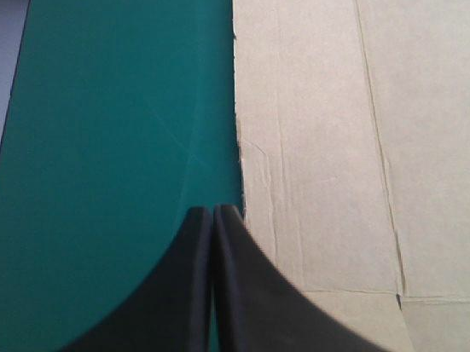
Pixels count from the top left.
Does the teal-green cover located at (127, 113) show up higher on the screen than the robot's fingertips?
yes
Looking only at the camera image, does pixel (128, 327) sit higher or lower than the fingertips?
lower
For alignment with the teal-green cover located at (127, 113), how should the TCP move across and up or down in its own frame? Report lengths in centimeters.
left 6.7, then down 4.3
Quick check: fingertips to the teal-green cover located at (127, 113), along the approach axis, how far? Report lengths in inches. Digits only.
9.2
